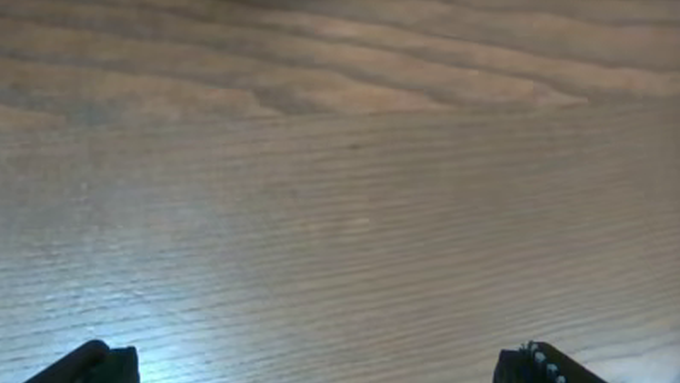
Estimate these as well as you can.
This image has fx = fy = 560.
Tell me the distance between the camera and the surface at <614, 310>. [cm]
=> Depth: 36.0 cm.
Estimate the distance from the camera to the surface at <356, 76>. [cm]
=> Estimated at 26.7 cm.
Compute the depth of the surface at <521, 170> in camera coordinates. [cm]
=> It's roughly 31.7 cm from the lens.
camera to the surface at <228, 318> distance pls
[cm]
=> It's roughly 24.5 cm from the lens.
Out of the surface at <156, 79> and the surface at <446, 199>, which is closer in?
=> Going with the surface at <156, 79>.
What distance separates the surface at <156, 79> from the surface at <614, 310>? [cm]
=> The distance is about 30.9 cm.
